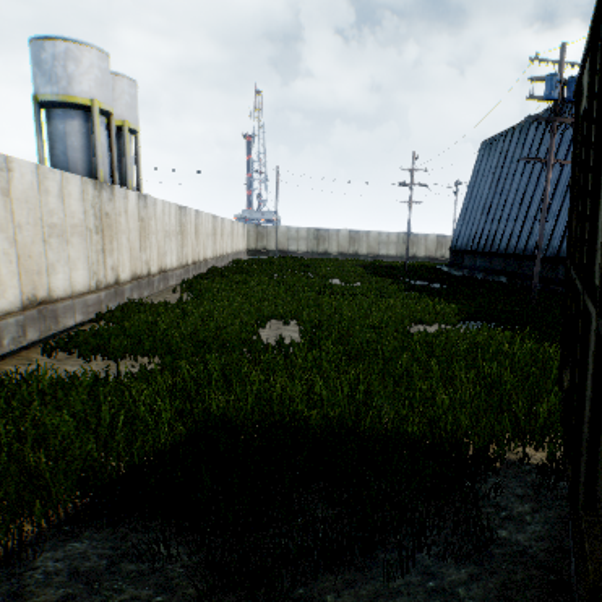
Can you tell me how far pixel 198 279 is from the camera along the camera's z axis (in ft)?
89.6

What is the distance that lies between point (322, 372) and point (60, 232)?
8.00m

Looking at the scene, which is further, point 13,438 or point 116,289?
point 116,289

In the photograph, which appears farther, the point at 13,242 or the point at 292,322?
the point at 292,322

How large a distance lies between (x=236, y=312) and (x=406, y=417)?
10037 millimetres

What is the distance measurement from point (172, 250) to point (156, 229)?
9.52 ft

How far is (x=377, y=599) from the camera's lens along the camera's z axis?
11.5ft

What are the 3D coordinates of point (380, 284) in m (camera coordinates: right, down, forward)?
(4.34, -0.75, 27.66)

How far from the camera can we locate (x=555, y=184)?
2988 centimetres

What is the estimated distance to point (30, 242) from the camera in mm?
11798

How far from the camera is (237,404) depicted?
7259 mm

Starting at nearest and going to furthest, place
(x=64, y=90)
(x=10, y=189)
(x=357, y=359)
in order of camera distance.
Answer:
(x=357, y=359) < (x=10, y=189) < (x=64, y=90)

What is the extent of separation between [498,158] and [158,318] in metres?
35.5

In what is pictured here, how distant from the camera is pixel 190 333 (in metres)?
12.2

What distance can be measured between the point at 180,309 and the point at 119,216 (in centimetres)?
394

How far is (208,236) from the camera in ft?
116

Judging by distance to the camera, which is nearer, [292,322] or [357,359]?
[357,359]

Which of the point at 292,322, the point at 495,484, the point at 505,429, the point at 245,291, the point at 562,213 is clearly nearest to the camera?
the point at 495,484

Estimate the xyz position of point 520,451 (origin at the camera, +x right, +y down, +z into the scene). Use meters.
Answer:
(2.82, 1.94, 6.18)

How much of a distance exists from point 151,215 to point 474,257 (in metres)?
27.4

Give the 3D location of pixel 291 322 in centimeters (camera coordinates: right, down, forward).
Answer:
(-23, 73, 1629)

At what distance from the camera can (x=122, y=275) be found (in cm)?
1773

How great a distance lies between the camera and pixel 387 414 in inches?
255
